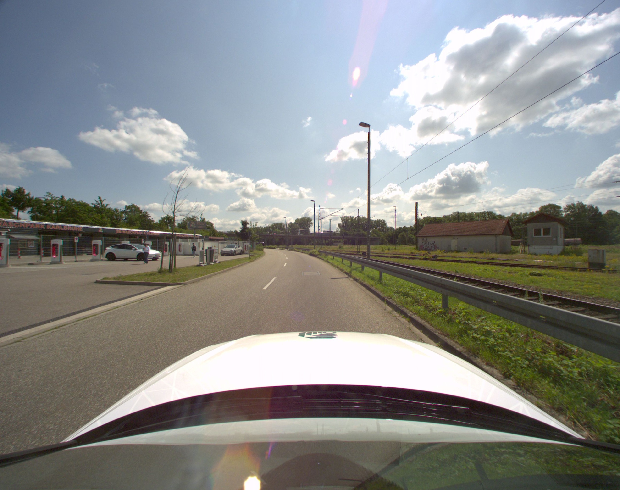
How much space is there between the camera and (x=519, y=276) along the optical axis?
36.5ft

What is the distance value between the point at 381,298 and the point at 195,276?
358 inches

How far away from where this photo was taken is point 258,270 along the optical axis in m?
14.8

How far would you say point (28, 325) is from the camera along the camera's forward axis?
479 cm

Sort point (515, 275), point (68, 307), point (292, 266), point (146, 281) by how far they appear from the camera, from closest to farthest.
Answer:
point (68, 307)
point (146, 281)
point (515, 275)
point (292, 266)

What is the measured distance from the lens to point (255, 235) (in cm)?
4527

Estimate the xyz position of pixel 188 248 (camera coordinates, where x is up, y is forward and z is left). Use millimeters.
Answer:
(-700, 33615, 18244)

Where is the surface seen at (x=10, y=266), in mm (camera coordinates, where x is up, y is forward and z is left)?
(-1483, 15073, 19760)

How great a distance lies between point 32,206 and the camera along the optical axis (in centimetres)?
6246

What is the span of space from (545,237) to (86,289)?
49.0 meters

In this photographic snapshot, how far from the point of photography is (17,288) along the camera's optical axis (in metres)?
8.34

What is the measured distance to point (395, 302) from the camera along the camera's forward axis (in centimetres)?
545

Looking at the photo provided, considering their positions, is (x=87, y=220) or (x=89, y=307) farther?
(x=87, y=220)

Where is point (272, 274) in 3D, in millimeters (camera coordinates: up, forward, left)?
(-1650, 12593, 2261)

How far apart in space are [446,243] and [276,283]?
162 feet

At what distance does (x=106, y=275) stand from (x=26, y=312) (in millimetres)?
7443

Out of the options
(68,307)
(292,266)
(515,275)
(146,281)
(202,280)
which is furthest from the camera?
(292,266)

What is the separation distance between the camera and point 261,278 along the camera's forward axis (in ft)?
36.6

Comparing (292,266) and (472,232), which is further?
(472,232)

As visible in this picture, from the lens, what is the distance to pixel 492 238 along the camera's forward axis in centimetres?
4297

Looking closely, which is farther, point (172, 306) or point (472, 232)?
point (472, 232)

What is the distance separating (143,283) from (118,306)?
3.55 meters

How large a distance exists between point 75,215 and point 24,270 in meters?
58.8
